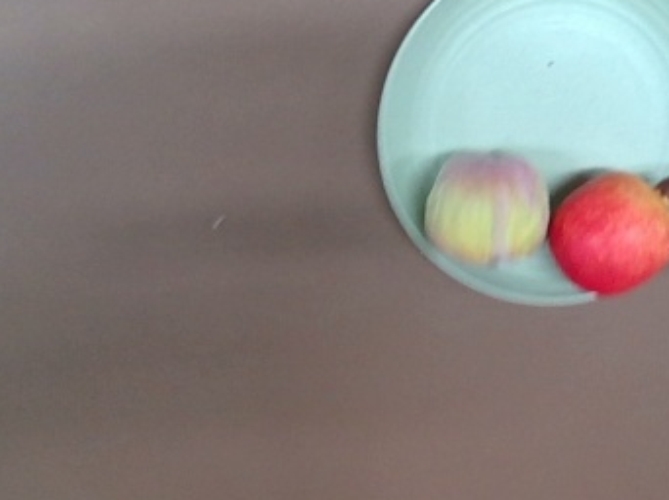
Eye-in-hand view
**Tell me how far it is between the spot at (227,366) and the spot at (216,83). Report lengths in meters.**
0.212 meters

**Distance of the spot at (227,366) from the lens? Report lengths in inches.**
23.1 inches

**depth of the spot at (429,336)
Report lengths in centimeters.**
55.0 centimeters

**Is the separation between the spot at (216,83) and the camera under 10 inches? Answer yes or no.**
no

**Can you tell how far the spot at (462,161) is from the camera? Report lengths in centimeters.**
47.1 centimeters

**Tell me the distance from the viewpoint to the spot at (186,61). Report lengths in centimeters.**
51.7 centimeters

